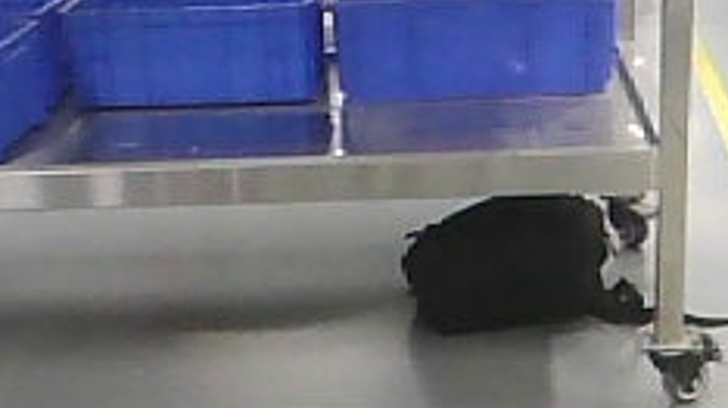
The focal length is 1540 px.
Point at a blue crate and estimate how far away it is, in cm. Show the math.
Position in the image: (430, 29)
Edges: (336, 35), (613, 25)
Span in pixels = sqrt((613 - 336)^2 + (35 - 25)^2) = 277 px
Physical span ≈ 42.9 cm
Distance = focal length * physical span / span in pixels = 1540 * 42.9 / 277 = 238.5 cm
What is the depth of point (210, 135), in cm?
228.5
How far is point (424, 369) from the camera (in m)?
2.350
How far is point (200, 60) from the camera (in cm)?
244.1
